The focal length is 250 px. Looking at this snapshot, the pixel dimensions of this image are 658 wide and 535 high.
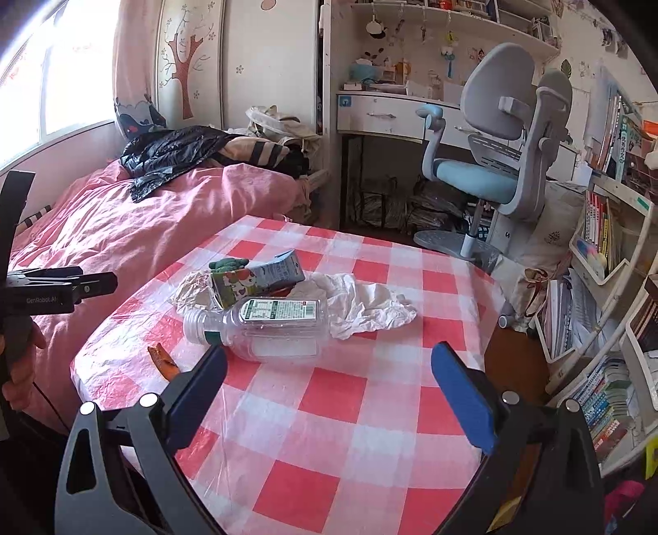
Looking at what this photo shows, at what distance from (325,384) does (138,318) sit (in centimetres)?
28.4

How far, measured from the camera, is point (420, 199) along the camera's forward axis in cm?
138.9

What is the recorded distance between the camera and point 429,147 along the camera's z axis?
67.1 cm

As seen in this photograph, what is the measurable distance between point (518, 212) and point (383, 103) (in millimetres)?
780

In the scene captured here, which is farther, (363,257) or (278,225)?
(278,225)

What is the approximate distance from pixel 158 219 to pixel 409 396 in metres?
0.544

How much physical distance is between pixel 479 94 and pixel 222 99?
1.288 meters

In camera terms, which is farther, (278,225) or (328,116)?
(328,116)

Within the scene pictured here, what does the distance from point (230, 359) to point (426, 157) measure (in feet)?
2.561

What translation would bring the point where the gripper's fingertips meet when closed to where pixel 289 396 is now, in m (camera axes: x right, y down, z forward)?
(-0.040, 0.081, 0.098)

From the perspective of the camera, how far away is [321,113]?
1.013 m

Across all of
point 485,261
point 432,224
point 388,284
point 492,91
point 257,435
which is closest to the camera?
point 257,435

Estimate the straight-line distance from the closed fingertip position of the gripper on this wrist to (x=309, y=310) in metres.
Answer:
0.122

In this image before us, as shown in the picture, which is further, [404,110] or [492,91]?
[404,110]

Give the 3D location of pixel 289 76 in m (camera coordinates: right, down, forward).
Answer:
(-0.192, -0.967, 0.935)

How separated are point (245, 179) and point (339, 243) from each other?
15.18 inches

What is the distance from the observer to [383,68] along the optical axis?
1045 millimetres

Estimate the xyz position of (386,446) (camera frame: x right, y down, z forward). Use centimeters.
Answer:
(5.1, 14.9, 18.2)

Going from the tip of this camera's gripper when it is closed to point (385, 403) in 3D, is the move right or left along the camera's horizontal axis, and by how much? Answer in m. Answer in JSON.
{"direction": "right", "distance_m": 0.054}

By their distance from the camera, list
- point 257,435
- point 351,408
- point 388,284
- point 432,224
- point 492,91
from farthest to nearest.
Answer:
point 432,224
point 492,91
point 388,284
point 351,408
point 257,435

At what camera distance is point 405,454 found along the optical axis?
17.4 centimetres

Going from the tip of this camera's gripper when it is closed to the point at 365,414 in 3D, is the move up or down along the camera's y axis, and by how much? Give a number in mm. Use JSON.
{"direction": "down", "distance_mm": 93}

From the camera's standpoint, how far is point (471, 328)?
29.3cm

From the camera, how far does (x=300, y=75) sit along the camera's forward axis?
3.016ft

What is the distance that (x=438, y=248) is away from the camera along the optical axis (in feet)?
3.176

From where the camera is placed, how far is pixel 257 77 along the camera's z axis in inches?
38.22

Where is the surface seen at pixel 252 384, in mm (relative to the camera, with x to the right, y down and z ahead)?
(-78, 111, 235)
